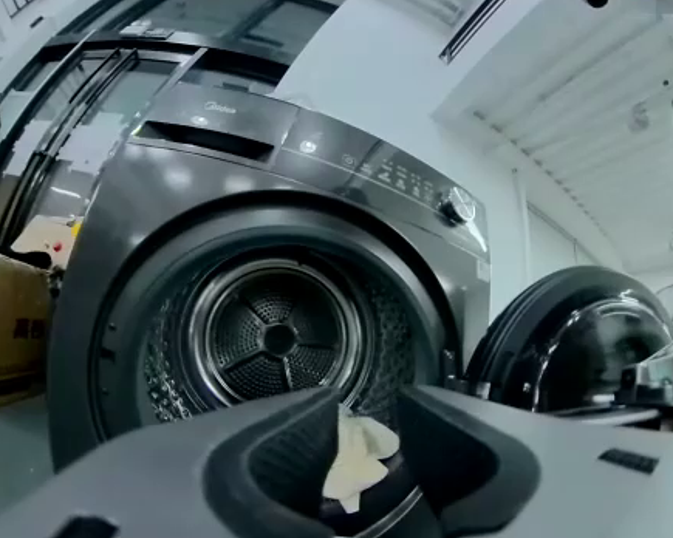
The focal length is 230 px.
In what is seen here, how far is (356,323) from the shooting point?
741 millimetres

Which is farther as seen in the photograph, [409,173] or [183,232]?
[409,173]

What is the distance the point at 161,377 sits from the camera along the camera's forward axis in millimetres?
496

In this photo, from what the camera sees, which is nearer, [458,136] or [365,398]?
[365,398]

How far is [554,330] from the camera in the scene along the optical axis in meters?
0.225

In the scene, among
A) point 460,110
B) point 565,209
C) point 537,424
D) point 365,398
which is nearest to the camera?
point 537,424

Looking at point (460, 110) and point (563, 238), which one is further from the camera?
point (563, 238)

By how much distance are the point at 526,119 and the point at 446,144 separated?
95.7 centimetres

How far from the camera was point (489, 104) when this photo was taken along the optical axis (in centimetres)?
158.7

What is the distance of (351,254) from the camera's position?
0.963ft

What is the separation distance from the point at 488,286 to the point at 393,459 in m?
0.317

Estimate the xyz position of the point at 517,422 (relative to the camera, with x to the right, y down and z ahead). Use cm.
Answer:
(5.7, 5.0, 5.3)

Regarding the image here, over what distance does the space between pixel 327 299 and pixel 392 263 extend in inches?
18.61

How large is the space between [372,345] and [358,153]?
22.92 inches

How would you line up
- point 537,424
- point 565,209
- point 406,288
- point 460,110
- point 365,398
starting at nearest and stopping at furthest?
1. point 537,424
2. point 406,288
3. point 365,398
4. point 460,110
5. point 565,209

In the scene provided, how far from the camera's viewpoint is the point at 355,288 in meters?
0.747

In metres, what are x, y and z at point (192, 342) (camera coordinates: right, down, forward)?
(-0.402, 0.199, 0.592)

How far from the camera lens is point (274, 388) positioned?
25.84 inches

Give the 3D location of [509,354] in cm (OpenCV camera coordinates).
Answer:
(22.4, 11.4, 24.5)

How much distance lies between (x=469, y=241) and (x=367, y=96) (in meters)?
1.699

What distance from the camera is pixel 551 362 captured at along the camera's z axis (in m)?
0.209

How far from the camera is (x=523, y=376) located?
0.227 m

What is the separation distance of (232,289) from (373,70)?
2.042m
